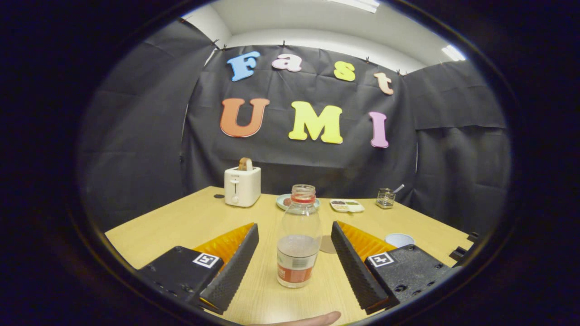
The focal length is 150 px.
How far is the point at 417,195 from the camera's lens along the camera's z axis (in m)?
0.90

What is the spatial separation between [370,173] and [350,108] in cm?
54.4

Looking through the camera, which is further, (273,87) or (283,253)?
(273,87)

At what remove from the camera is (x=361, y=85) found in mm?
919

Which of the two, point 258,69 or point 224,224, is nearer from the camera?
point 224,224

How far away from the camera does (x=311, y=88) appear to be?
0.90 metres

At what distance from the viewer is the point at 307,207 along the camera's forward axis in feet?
0.56

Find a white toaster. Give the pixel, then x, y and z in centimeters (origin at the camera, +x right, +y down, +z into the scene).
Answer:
(242, 184), at (-20.1, 7.3, 55.5)

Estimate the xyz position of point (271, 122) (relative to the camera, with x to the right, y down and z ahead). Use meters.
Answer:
(-0.141, -0.333, 0.871)

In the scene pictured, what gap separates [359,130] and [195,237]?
107.8 centimetres

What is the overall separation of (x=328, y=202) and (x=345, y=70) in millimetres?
1169

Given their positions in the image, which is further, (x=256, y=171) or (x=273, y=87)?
(x=273, y=87)

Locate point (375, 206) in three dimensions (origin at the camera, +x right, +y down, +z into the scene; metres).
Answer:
(0.420, 0.224, 0.661)

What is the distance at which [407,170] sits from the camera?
95.8cm

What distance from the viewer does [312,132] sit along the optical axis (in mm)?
895

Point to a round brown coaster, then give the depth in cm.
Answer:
[326, 244], 33.8 cm

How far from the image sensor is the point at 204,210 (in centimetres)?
47.5

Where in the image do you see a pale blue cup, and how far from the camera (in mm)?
(399, 239), 211 mm

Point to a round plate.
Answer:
(287, 201)

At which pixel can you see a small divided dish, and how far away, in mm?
(346,206), 646 mm

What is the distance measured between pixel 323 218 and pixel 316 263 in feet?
0.91

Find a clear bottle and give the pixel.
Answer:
[298, 235]

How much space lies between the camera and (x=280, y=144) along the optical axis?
2.868 ft
